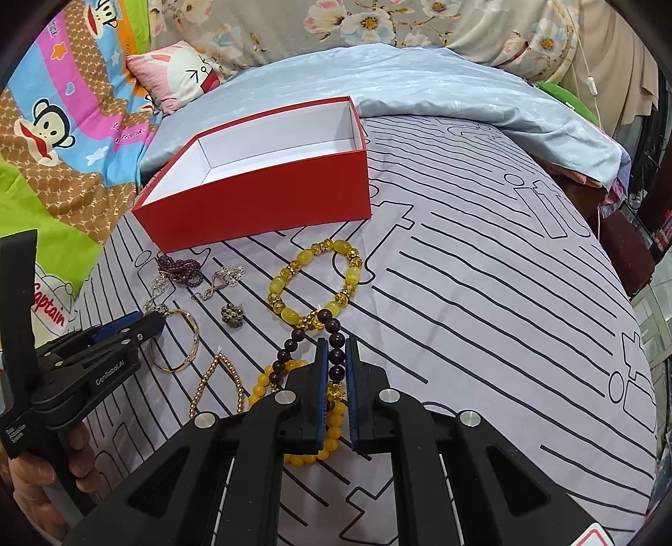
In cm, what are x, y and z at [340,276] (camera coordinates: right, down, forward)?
(0.3, -0.5, 19.4)

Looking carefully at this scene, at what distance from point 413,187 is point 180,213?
224 mm

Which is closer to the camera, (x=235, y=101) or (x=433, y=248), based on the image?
(x=433, y=248)

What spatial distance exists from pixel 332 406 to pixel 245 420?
8.3 centimetres

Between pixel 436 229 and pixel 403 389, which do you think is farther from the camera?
pixel 436 229

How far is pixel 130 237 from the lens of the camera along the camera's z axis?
279 millimetres

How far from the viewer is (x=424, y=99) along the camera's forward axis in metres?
0.34

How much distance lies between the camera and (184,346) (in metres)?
0.18

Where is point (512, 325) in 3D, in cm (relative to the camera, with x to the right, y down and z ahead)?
(12.0, 2.9, 14.8)

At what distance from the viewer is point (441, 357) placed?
0.481 ft

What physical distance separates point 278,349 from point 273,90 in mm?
609

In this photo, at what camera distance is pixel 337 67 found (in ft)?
1.99

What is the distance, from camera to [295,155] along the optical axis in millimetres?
316

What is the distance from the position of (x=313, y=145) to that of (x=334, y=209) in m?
0.17

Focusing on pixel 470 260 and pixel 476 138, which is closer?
pixel 470 260

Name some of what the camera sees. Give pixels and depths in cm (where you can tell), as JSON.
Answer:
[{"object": "gold bead chain", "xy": [220, 381]}, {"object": "pale blue quilt", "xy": [442, 80], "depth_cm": 43.4}, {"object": "pink pillow", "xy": [177, 72]}, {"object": "small yellow bead bracelet", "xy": [264, 380]}, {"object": "dark brown bead bracelet", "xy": [334, 332]}]

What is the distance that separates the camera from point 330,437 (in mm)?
127

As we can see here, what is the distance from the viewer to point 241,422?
66 millimetres
